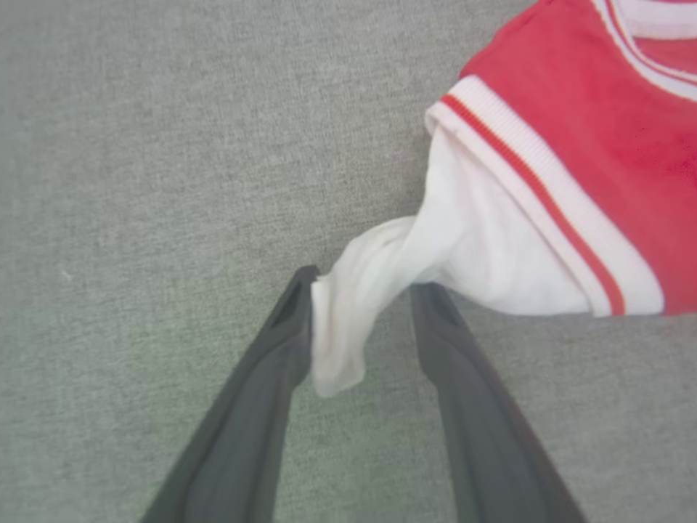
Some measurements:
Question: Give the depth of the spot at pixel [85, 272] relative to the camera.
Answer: Its depth is about 0.138 m.

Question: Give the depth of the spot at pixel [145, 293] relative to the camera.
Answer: Its depth is about 0.134 m.

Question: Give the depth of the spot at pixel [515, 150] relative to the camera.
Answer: Its depth is about 0.094 m.

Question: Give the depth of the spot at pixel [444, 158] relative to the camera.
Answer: Its depth is about 0.095 m.

